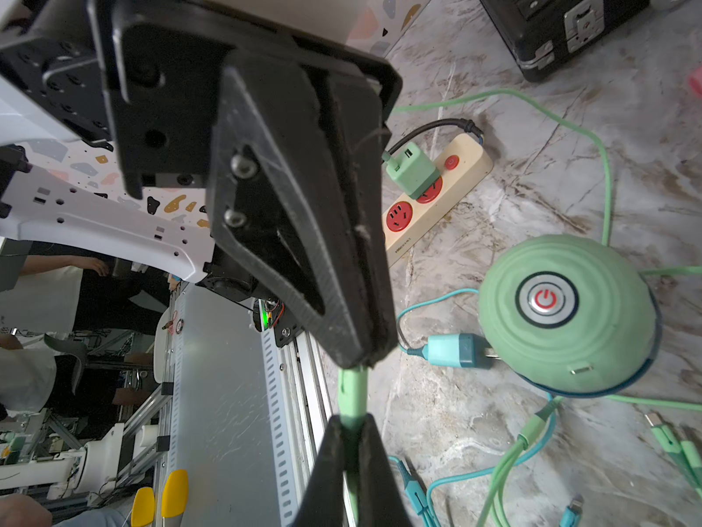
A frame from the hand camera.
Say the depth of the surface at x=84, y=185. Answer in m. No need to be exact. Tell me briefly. The distance from the camera to the surface at x=84, y=185 is 0.62 m.
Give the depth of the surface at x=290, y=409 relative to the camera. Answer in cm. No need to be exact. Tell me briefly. Relative to the camera, the surface at x=290, y=409 sits at a depth of 43 cm.
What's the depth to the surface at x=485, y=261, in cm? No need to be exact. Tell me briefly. Seen from the camera, the surface at x=485, y=261 lies at a depth of 30 cm.
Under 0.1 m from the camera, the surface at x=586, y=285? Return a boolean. false
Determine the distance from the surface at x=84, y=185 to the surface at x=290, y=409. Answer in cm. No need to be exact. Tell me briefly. The distance from the surface at x=84, y=185 to the surface at x=290, y=409 is 62 cm.
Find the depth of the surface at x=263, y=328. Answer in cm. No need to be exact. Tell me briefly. The z-distance from the camera to the surface at x=263, y=328 is 53 cm.
